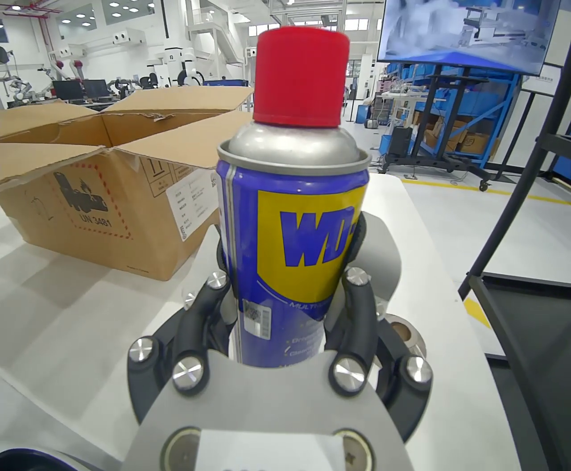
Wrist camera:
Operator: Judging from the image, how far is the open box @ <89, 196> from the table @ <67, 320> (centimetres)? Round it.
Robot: 14 centimetres
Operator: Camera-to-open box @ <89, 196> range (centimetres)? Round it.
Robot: 21 centimetres
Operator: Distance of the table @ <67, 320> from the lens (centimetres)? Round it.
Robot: 22 centimetres
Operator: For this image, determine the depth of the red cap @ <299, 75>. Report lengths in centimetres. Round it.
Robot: 7 centimetres
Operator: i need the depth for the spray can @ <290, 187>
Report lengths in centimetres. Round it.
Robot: 7 centimetres
